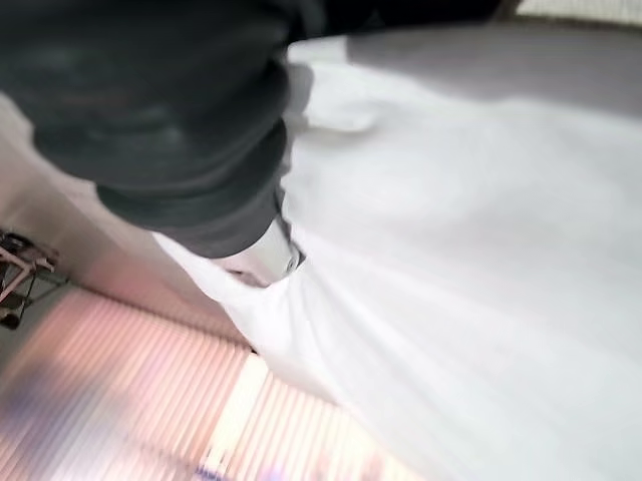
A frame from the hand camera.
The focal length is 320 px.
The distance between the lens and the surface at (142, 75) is 11.0 cm.
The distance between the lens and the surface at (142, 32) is 10.3 cm.
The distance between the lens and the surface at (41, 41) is 9.6 cm.
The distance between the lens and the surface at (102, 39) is 9.9 cm.
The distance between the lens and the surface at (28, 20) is 9.4 cm.
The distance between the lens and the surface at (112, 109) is 11.6 cm.
